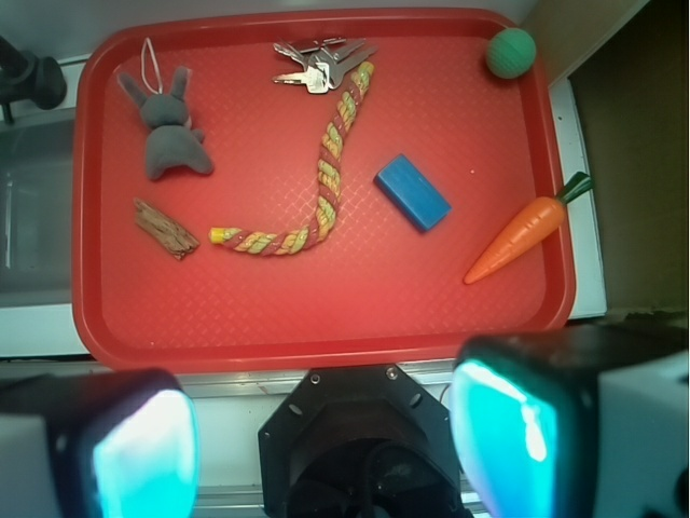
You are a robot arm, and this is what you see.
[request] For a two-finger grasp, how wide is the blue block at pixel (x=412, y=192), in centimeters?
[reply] 3.5 centimeters
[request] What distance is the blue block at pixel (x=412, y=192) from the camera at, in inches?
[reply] 12.2 inches
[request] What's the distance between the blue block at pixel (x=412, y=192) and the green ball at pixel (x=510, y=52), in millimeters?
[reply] 158 millimeters
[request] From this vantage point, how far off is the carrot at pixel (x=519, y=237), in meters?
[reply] 0.306 meters
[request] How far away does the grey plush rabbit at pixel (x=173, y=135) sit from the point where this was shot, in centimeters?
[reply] 30.7 centimeters
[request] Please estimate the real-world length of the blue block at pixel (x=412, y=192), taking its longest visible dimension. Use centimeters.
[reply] 6.7 centimeters
